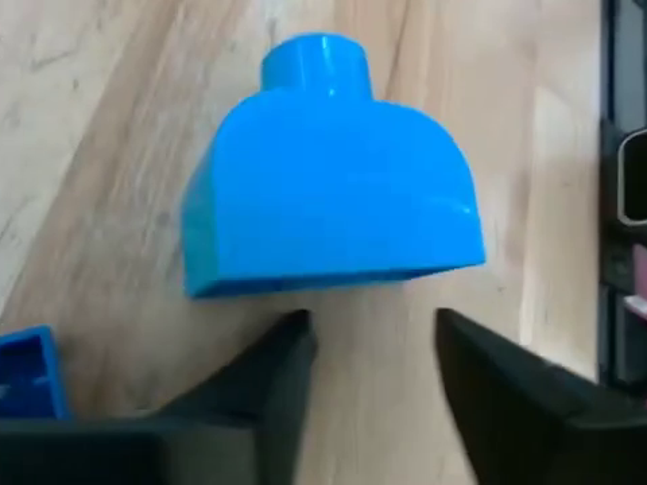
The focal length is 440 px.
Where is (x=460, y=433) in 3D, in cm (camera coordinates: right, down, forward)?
(2.8, 3.9, 8.9)

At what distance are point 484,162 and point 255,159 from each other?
0.098m

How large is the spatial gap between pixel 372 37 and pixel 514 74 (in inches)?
2.35

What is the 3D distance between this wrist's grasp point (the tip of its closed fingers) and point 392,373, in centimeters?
1.6

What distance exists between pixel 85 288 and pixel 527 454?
0.083m

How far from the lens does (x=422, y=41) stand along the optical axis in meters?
0.139

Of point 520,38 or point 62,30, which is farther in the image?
point 520,38

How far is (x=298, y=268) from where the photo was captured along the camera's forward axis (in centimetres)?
6.5

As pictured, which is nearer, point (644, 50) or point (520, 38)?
point (520, 38)

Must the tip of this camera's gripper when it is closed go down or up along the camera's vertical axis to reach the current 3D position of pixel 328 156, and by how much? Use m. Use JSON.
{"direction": "up", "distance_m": 0.034}

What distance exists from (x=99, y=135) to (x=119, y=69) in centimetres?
1.6

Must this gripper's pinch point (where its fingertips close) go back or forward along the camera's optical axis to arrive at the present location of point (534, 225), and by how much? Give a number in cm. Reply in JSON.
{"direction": "forward", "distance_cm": 3.7}

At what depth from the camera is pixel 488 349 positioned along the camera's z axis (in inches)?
3.14

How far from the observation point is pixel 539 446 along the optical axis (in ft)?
0.200

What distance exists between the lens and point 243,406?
0.061 m

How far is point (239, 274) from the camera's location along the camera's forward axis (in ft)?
0.200

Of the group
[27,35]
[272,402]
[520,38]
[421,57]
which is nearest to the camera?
[272,402]

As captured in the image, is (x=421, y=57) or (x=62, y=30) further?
(x=421, y=57)

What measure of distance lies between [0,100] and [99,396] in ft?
0.198

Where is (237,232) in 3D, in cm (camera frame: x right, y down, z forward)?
(-1.2, -0.1, 6.2)

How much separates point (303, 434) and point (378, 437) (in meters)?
0.020

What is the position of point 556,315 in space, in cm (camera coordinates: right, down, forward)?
(7.8, 2.5, 14.4)

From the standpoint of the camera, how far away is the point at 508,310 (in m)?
0.135

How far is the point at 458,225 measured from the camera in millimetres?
80

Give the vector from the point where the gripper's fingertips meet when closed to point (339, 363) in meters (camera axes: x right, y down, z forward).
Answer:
(-0.008, 0.009, -0.003)

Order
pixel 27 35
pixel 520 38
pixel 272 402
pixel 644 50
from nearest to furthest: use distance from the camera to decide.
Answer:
pixel 272 402
pixel 27 35
pixel 520 38
pixel 644 50

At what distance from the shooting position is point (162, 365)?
9.0 cm
